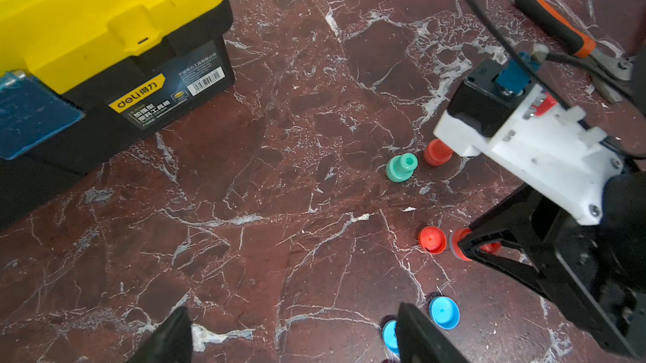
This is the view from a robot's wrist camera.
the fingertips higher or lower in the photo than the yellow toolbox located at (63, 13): lower
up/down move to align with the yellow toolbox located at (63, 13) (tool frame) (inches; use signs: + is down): -3.3
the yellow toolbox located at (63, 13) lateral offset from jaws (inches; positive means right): -5.8
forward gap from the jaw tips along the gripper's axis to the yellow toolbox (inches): 5.3
